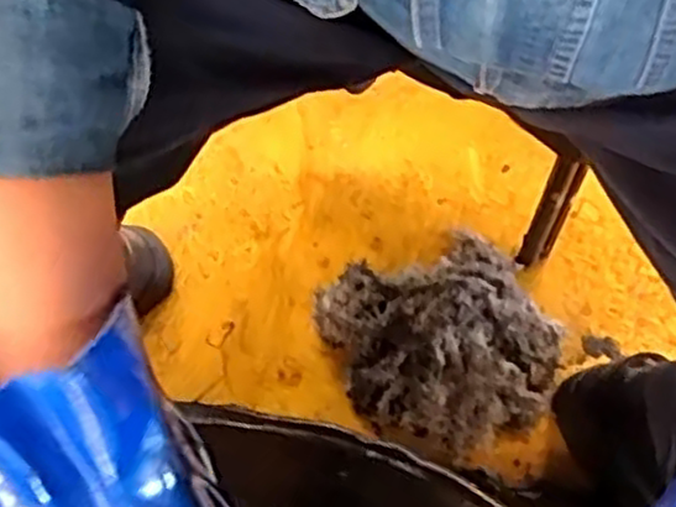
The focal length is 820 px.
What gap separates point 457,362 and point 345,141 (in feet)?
0.85

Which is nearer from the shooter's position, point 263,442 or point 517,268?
point 263,442

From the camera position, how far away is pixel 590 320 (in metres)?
0.78

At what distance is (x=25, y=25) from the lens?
27.9 centimetres

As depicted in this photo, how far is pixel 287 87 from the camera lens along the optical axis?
0.45 metres

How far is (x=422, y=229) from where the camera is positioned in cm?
80.4

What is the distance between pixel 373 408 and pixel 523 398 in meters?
0.13

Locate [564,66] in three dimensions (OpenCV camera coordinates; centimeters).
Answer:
(8.2, -6.8, 29.6)

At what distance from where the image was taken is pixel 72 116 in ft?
0.97

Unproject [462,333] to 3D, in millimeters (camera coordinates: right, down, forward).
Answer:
(105, 67, 693)

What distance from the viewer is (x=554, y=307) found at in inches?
30.69

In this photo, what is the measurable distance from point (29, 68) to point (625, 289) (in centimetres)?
65.0

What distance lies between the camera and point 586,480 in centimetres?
71.9

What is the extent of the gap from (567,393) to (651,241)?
323 millimetres

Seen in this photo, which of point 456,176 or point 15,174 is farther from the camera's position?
point 456,176

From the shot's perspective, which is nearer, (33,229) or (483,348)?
(33,229)

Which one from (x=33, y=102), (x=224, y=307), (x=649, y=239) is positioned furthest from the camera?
(x=224, y=307)

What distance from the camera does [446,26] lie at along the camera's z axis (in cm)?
28.3

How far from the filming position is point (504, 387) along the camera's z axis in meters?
0.72

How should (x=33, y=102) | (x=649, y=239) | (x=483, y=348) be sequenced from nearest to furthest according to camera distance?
(x=33, y=102) → (x=649, y=239) → (x=483, y=348)

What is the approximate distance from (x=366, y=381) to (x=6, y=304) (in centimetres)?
47.0

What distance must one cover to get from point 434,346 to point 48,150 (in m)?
0.46

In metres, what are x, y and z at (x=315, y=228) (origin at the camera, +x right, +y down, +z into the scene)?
(-0.022, -0.025, 0.803)
